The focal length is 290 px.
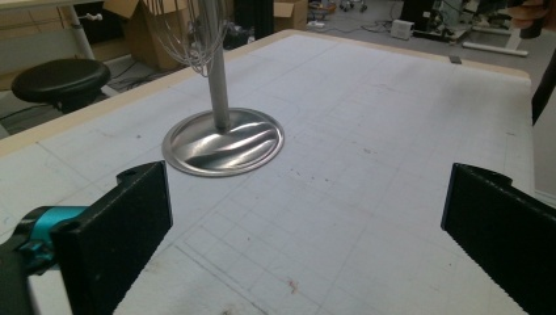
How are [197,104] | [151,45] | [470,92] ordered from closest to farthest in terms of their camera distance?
[197,104], [470,92], [151,45]

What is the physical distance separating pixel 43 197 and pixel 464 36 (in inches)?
148.25

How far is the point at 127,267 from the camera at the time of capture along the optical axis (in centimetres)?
6.8

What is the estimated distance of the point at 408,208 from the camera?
26.5 centimetres

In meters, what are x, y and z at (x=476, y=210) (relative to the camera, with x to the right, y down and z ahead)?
(0.055, 0.015, 0.079)

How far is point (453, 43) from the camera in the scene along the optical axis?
9.331ft

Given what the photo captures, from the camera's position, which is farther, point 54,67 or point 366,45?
point 54,67

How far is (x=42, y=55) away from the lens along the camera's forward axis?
162.9 cm

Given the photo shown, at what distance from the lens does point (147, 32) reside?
2.063 metres

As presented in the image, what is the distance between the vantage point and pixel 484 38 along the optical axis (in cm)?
294.9

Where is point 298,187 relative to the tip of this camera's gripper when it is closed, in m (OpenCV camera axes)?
(0.011, 0.022, 0.174)

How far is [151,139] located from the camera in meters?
0.353

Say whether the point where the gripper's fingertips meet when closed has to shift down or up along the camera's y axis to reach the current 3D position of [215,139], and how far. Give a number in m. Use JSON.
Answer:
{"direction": "up", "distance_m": 0.029}

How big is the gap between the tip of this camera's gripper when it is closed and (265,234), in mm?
142

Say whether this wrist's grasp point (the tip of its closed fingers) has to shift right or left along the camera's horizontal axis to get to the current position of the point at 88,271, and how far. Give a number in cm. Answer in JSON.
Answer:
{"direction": "left", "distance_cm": 4.6}

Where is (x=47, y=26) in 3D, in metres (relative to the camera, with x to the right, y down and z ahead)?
(-1.290, -0.731, 1.582)

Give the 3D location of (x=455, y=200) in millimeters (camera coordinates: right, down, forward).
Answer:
(55, 13, 88)

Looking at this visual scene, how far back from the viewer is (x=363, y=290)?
0.664 ft

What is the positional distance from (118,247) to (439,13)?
11.641 ft

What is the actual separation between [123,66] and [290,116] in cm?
246.1

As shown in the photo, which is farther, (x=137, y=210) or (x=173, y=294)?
(x=173, y=294)

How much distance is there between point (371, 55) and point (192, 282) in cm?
56.7

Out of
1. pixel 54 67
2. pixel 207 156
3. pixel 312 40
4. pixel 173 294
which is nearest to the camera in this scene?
pixel 173 294

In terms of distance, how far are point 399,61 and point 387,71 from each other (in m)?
0.073

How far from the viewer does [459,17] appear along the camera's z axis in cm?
301.4

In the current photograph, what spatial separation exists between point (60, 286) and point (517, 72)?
0.741m
